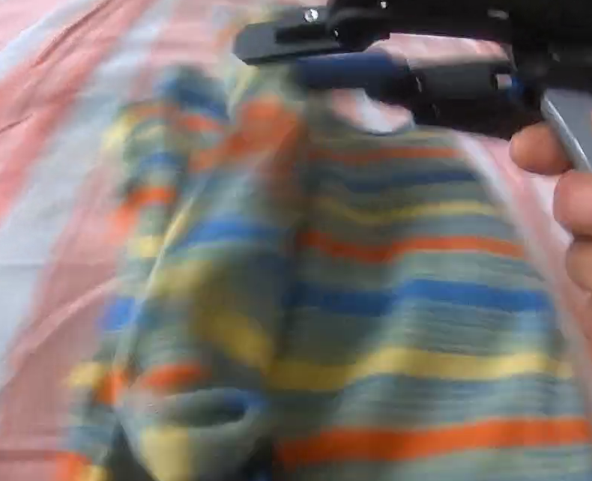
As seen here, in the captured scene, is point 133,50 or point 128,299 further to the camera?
point 133,50

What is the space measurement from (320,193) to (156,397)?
112 mm

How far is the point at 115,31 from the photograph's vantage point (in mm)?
300

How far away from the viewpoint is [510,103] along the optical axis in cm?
17.8

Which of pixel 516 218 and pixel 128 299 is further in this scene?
pixel 516 218

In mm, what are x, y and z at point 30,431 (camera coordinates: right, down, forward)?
(-62, 44, 90)

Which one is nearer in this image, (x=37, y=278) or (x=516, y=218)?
(x=37, y=278)

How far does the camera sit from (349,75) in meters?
0.201

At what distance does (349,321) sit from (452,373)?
0.039m

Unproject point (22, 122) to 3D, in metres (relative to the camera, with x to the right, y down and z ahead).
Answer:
(-0.119, -0.060, 0.181)

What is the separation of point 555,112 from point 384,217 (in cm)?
8.5

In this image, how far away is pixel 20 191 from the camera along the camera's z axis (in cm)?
14.8

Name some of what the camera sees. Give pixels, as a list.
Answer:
- small knitted garment [409,316]

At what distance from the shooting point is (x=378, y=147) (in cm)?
22.5

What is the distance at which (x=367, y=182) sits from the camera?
0.205m

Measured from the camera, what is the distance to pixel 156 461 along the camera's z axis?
0.089 m

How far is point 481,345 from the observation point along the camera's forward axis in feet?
0.503

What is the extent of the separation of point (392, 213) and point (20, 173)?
5.89 inches
